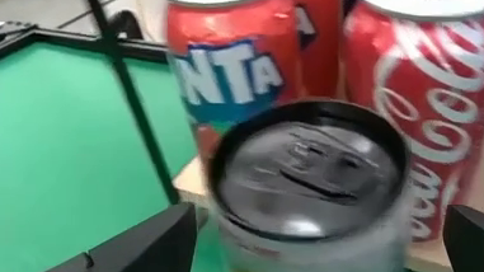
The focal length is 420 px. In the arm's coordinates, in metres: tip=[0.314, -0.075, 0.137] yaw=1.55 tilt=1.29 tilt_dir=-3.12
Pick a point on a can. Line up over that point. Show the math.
Can: at (316, 225)
Spot straight below the gripper: (324, 220)
Offset right in the image ≈ -0.002 m
Offset up in the image ≈ -0.014 m
Image right, in the arm's axes = (cos(yaw), sin(yaw)) = (cos(1.55), sin(1.55)) = (0.021, 1.000)
Image up, in the arm's axes = (-sin(yaw), cos(yaw)) = (-1.000, 0.021)
Move = offset right * image right + offset up * image up = -0.002 * (0.021, 1.000) + (-0.014) * (-1.000, 0.021) = (0.014, -0.002) m
Target = tip + move = (0.314, -0.075) + (0.014, -0.002) = (0.328, -0.077) m
Length of the move = sqrt(0.014^2 + (-0.002)^2) = 0.014 m
Lined up before the move (within 0.02 m)? 0.014 < 0.02, so yes
